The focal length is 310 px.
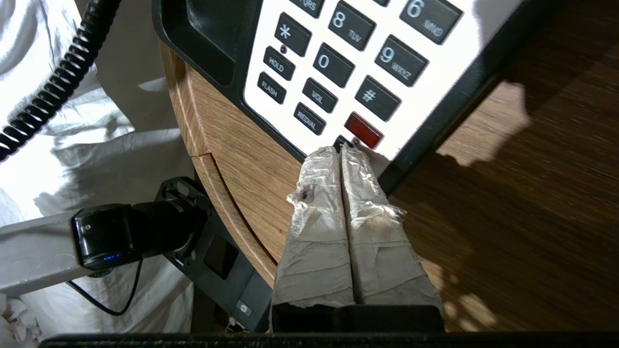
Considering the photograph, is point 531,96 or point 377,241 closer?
point 377,241

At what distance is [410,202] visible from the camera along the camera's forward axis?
0.153m

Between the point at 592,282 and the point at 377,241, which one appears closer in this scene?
the point at 377,241

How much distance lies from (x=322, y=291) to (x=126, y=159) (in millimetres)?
626

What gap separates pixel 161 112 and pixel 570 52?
1.979ft

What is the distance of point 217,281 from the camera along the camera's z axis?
1.677 ft

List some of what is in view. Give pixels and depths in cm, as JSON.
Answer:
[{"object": "red key", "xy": [363, 130], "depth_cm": 11.6}]

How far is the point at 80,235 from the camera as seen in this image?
37.8 cm

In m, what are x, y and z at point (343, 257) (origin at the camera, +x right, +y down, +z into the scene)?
(0.009, 0.020, 0.078)

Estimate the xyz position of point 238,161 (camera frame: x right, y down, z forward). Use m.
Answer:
(-0.046, -0.010, 0.205)

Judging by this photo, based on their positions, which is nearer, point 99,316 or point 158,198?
point 158,198

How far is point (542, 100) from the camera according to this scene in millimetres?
109

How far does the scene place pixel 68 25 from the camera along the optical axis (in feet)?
1.276

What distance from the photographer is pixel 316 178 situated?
10.4 centimetres

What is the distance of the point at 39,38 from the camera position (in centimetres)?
37.8

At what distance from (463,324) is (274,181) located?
0.131 m

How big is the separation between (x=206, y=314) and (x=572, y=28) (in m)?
1.200

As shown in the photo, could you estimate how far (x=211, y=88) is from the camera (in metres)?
0.197
